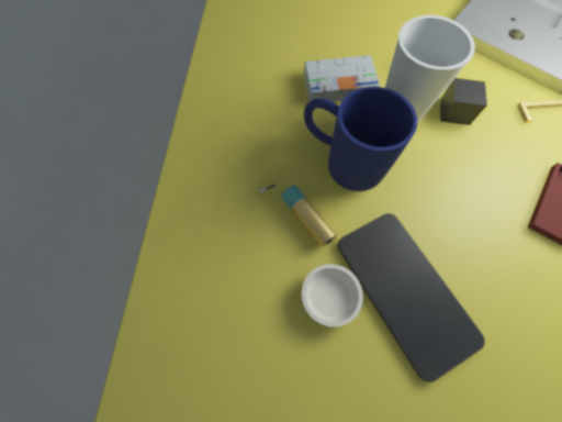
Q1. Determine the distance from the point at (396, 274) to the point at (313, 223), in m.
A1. 0.096 metres

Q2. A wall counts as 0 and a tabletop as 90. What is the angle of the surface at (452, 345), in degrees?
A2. 90°

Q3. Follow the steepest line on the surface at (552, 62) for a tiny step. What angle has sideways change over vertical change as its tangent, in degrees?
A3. 90°

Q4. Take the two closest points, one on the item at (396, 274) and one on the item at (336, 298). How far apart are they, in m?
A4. 0.007 metres

